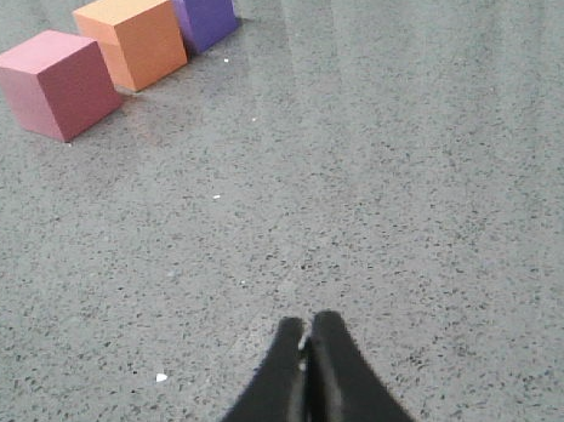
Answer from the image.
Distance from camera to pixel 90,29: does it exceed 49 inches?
no
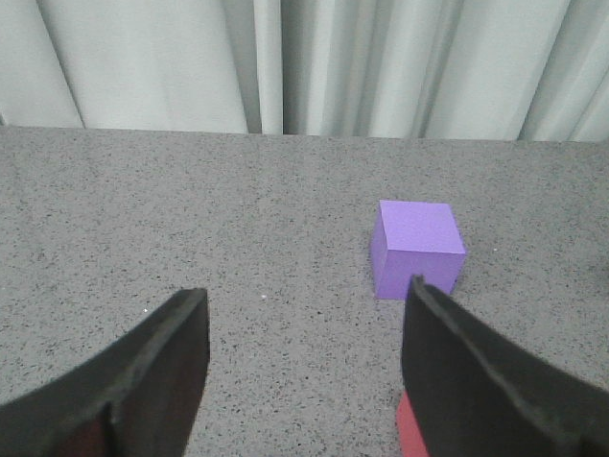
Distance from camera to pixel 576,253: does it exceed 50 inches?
no
